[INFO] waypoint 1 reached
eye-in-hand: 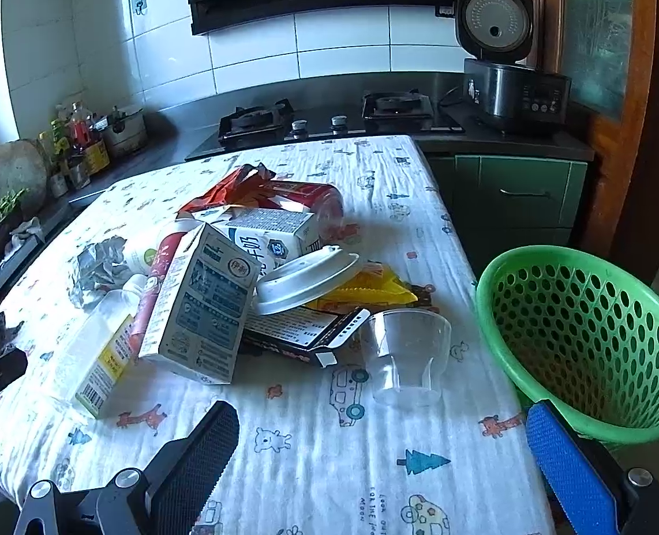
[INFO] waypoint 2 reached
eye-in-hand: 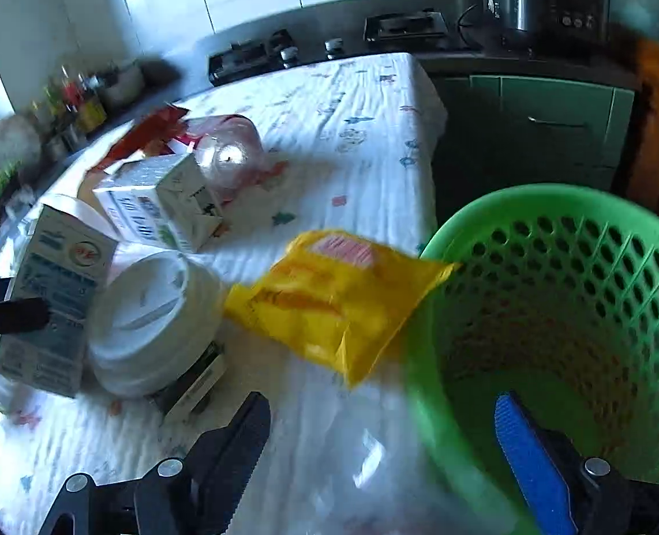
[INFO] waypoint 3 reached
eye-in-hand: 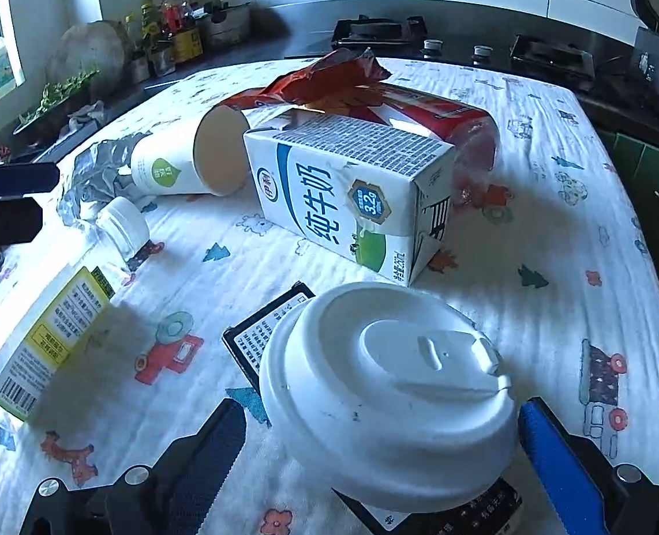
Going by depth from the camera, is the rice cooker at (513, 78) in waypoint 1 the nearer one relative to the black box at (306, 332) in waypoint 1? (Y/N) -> N
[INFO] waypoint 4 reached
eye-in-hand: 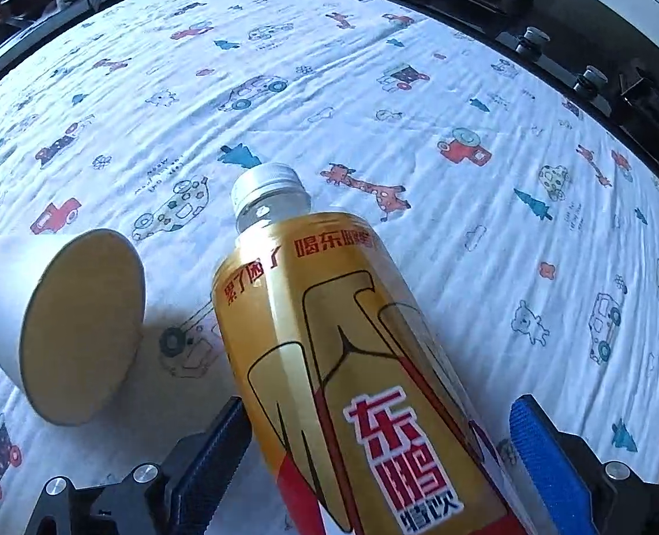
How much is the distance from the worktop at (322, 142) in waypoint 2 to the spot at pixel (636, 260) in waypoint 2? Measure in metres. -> It's about 0.307 m.
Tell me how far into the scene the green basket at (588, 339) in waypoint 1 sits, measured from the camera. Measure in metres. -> It's about 0.387 m away.
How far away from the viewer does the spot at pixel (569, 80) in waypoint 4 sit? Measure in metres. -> It's roughly 0.396 m from the lens.
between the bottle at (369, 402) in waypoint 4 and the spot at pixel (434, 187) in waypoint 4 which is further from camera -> The spot at pixel (434, 187) in waypoint 4, by depth.
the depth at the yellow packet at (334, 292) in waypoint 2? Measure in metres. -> I'd say 0.137 m.
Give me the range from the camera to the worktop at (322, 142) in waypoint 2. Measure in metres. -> It's 0.333 m away.
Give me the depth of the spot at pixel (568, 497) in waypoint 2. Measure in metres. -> Depth: 0.050 m.
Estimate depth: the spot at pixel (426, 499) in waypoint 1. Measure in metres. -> It's 0.171 m away.
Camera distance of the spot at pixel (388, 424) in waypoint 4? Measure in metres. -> Maybe 0.080 m.
